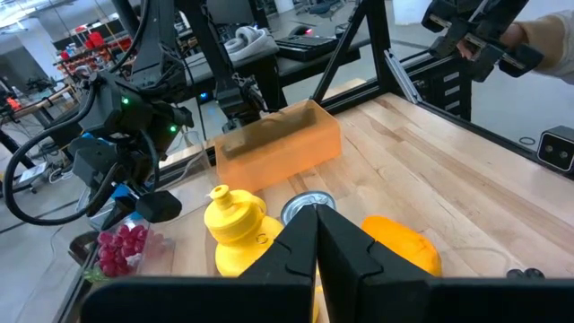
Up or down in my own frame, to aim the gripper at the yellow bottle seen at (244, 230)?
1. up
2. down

2

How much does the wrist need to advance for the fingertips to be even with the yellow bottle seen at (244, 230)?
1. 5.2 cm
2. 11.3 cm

2

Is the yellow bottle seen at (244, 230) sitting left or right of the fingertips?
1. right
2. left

2

